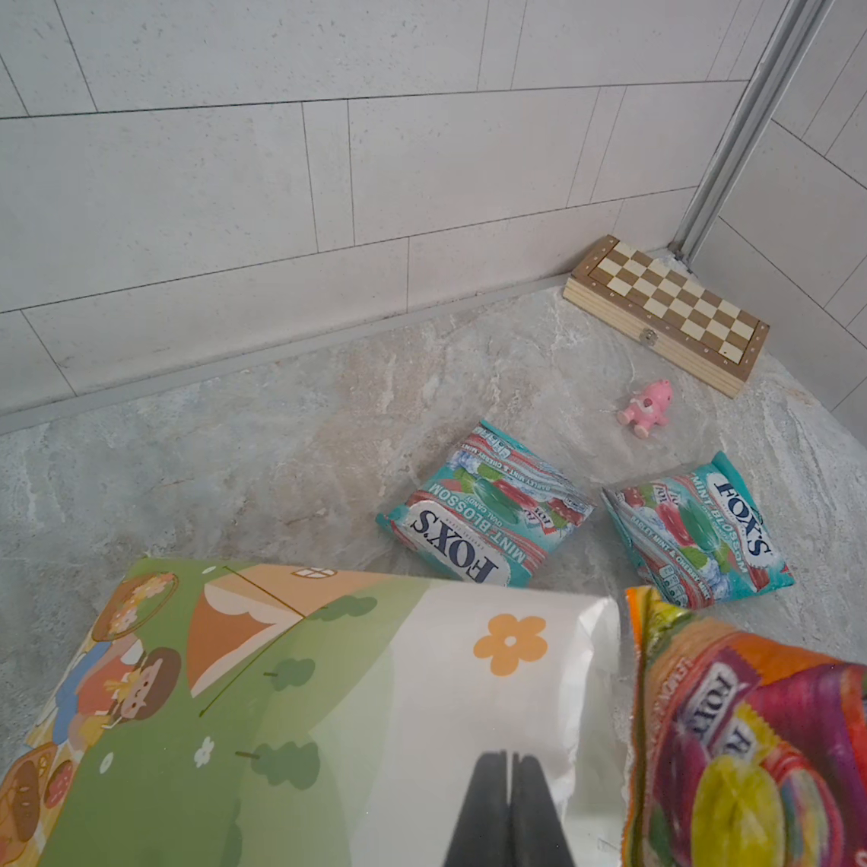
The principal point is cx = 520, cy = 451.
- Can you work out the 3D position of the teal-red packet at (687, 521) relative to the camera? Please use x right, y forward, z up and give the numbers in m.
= (0.176, 0.473, -0.032)
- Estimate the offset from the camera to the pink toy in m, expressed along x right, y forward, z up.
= (0.160, 0.550, 0.078)
